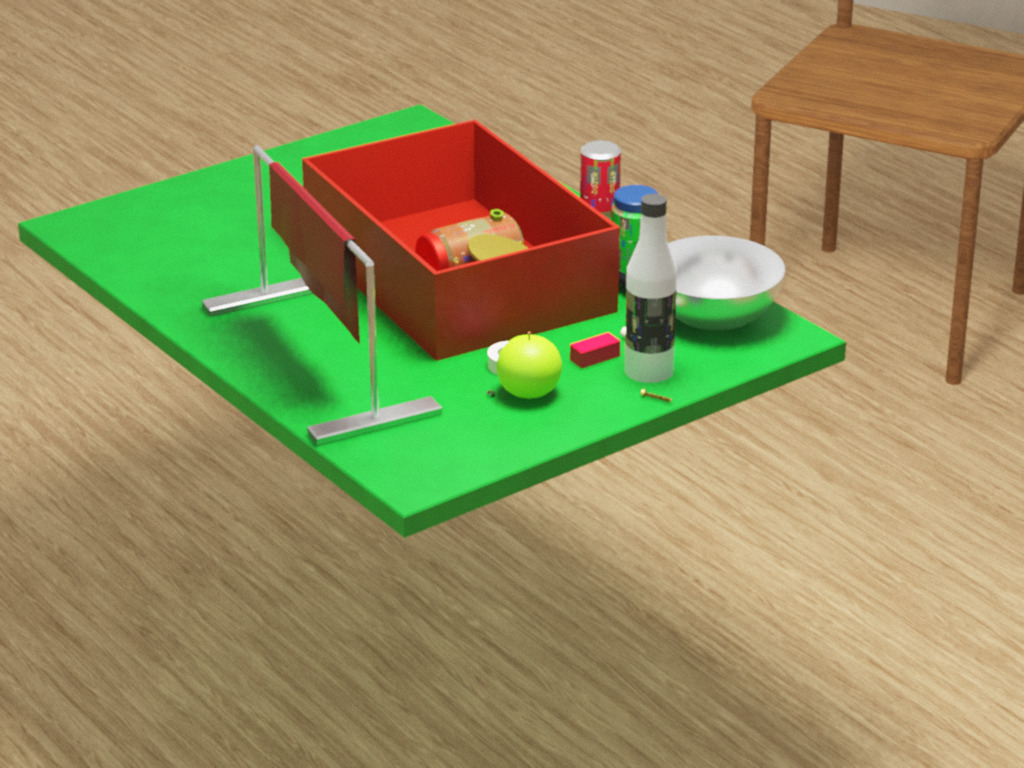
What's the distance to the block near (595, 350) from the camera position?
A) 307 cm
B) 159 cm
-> A) 307 cm
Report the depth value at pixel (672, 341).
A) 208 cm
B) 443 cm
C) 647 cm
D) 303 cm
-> D) 303 cm
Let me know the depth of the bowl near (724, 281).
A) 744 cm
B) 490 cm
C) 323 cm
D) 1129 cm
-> C) 323 cm
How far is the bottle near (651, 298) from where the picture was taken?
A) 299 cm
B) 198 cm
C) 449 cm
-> A) 299 cm
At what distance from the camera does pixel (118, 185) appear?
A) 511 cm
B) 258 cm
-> A) 511 cm
